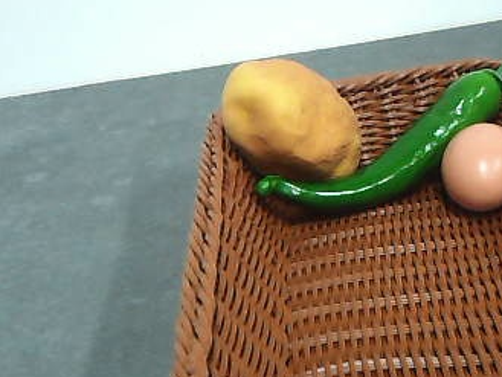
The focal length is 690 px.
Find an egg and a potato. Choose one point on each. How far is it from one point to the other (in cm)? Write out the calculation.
Egg: pixel (481, 164), depth ≈ 36.1 cm
Potato: pixel (292, 118), depth ≈ 35.7 cm
Offset in the image plane ≈ 10.1 cm
Depth offset = 36.1 - 35.7 = 0.4 cm
Straight-line distance = sqrt(offset in the image plane^2 + depth offset^2) = sqrt(10.1^2 + 0.4^2) = 10.1 cm
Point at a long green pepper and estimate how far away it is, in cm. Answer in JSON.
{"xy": [391, 167], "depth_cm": 39.2}
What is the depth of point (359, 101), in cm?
42.9
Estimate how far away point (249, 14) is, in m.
0.673
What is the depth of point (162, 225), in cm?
43.5
